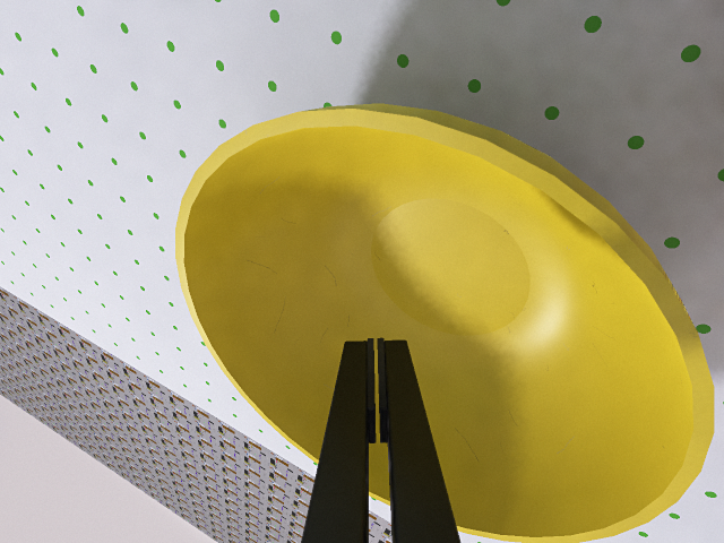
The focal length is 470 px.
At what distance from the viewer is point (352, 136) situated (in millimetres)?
113

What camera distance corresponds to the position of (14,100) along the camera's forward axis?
21.1 centimetres

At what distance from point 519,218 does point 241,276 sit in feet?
0.28

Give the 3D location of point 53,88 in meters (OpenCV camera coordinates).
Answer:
(-0.127, -0.075, 0.194)

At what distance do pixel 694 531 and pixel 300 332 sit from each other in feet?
0.53

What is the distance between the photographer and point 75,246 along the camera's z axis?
0.870 ft

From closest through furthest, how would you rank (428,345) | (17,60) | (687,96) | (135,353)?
(687,96) → (428,345) → (17,60) → (135,353)

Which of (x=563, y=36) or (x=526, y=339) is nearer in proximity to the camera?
(x=563, y=36)

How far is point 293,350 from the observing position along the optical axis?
170mm

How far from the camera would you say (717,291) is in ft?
0.39

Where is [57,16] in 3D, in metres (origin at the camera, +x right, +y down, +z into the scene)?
(-0.110, -0.092, 0.170)

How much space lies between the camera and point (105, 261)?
0.851 ft

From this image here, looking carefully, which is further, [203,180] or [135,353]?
[135,353]

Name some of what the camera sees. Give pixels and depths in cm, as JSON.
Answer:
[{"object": "bowl", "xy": [474, 303], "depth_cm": 15.2}]

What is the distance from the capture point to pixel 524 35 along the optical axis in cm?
10.6

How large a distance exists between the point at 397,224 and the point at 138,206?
13.2 cm

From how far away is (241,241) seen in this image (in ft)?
0.47

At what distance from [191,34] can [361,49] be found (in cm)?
6.0
